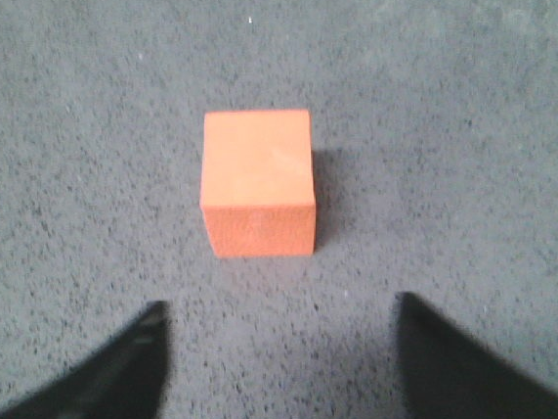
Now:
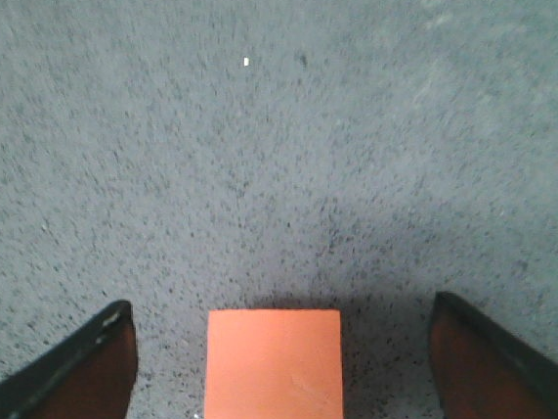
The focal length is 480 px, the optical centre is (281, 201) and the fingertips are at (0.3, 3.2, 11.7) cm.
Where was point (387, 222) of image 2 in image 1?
[354, 98]
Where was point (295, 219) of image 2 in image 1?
[277, 99]
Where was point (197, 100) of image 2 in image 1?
[194, 20]
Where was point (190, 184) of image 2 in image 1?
[188, 77]
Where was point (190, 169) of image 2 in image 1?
[188, 67]
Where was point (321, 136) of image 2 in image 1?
[297, 42]
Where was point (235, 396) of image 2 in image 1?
[226, 164]
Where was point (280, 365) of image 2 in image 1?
[262, 144]
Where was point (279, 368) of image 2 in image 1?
[261, 146]
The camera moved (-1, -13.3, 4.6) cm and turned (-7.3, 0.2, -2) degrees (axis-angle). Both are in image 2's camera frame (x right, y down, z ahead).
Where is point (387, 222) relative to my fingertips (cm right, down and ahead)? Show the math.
Match in image 1: (354, 98)
Lens distortion: small
Without the rotation = (354, 98) rotated by (7.3, -0.2, 2) degrees = (360, 35)
Shift in y = 35 − 222 = -187 px
Pixels from centre = 35 − 201 = -166 px
Depth = (focal length × move down − pixels from centre × move ahead) / shift = (480 × (-13.3) − (-166) × 4.6) / (-187) = (-6384 − (-763.6)) / (-187) = -5620.4 / (-187) = 30.1 cm
Right of the camera = (x − centre x) × depth / focal length = (387 − 281) × 30.1 / 480 = 6.6 cm
Down from the camera = (y − centre y) × depth / focal length = (222 − 201) × 30.1 / 480 = 1.3 cm
Offset = (right, down, depth) − fingertips = (6.6, 1.3, 30.1) − (0.3, 3.2, 11.7) = (6.3, -1.9, 18.4) cm
If I closed now, would that point be between the fingertips? no
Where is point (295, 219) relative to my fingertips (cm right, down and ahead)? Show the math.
Match in image 1: (277, 99)
Lens distortion: small
Without the rotation = (277, 99) rotated by (7.3, -0.2, 2) degrees = (280, 33)
Shift in y = 33 − 219 = -186 px
Pixels from centre = 33 − 201 = -168 px
Depth = (focal length × move down − pixels from centre × move ahead) / shift = (480 × (-13.3) − (-168) × 4.6) / (-186) = (-6384 − (-772.8)) / (-186) = -5611.2 / (-186) = 30.2 cm
Right of the camera = (x − centre x) × depth / focal length = (295 − 281) × 30.2 / 480 = 0.9 cm
Down from the camera = (y − centre y) × depth / focal length = (219 − 201) × 30.2 / 480 = 1.1 cm
Offset = (right, down, depth) − fingertips = (0.9, 1.1, 30.2) − (0.3, 3.2, 11.7) = (0.6, -2.1, 18.5) cm
If I closed now, would that point be between the fingertips? no
